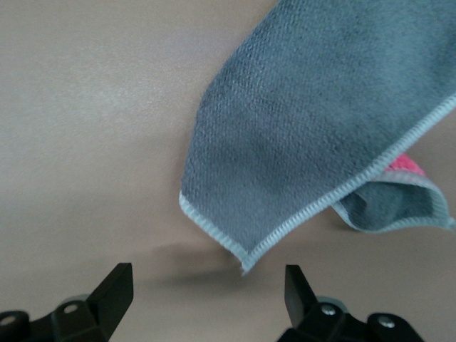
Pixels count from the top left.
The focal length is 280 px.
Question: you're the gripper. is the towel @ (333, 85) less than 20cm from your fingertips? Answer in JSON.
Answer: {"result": true}

